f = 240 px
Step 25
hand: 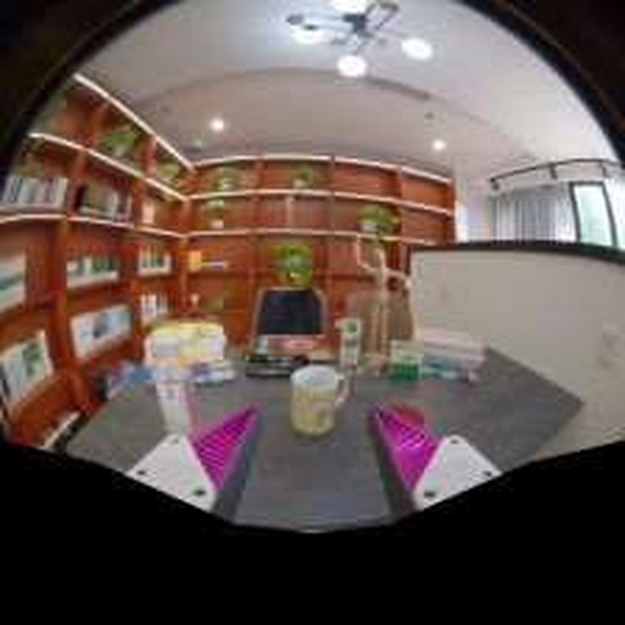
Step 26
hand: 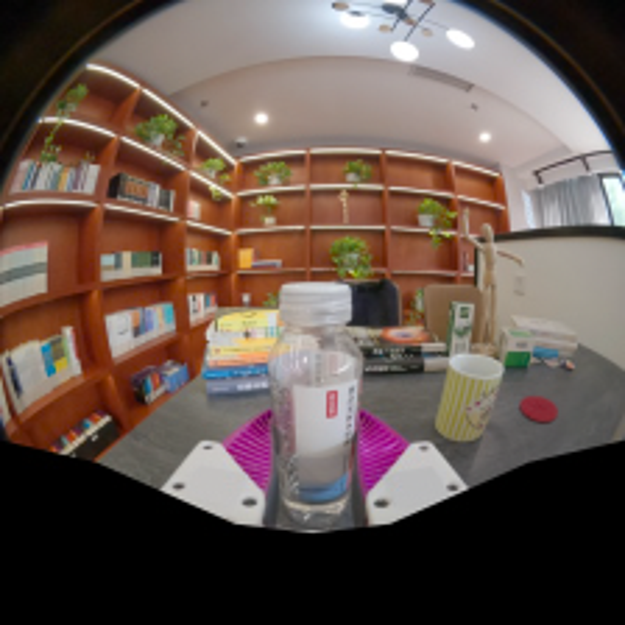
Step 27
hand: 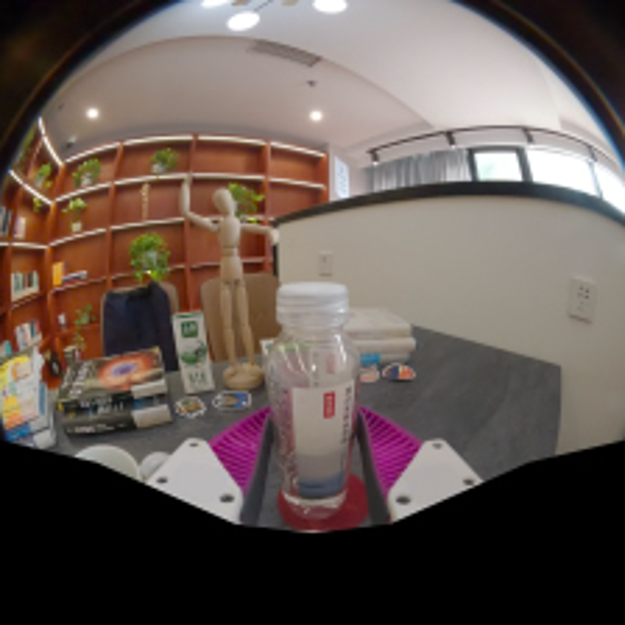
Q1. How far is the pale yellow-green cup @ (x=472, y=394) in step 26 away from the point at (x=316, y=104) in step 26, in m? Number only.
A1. 2.34

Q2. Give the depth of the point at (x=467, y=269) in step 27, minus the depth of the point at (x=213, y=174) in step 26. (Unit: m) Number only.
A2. -1.46

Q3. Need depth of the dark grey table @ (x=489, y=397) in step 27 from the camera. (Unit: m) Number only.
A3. 0.31

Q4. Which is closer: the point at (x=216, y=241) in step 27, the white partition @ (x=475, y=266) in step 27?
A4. white partition @ (x=475, y=266) in step 27

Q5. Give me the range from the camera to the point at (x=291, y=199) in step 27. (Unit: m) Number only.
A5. 2.61

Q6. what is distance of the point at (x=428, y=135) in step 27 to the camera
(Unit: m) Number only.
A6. 1.86

